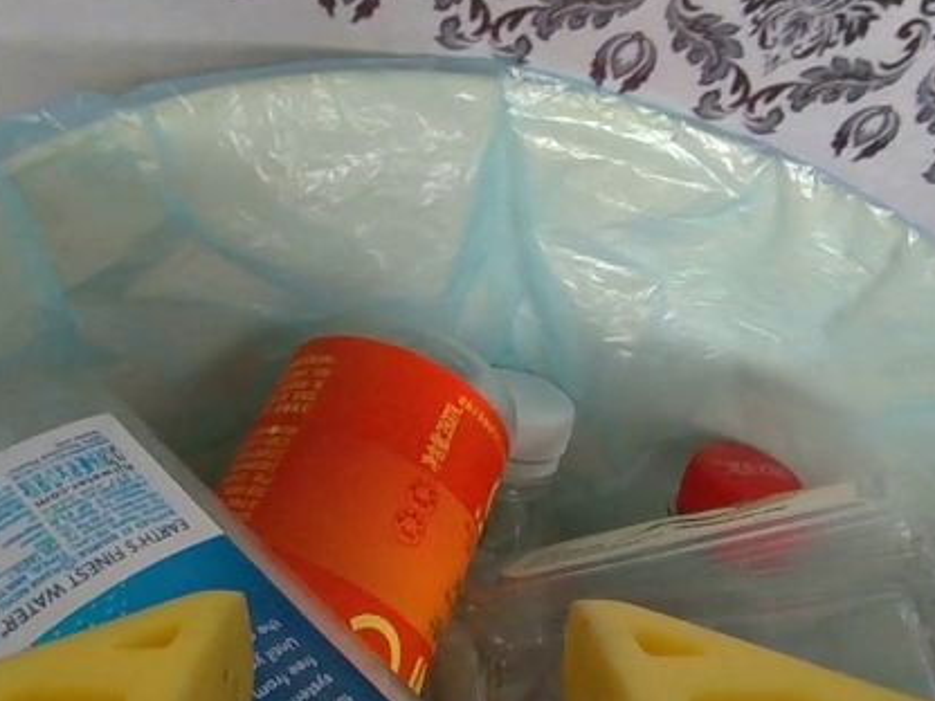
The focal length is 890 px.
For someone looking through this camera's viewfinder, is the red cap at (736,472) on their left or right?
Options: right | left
right
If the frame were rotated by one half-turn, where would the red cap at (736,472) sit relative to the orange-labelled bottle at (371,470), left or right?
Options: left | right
left
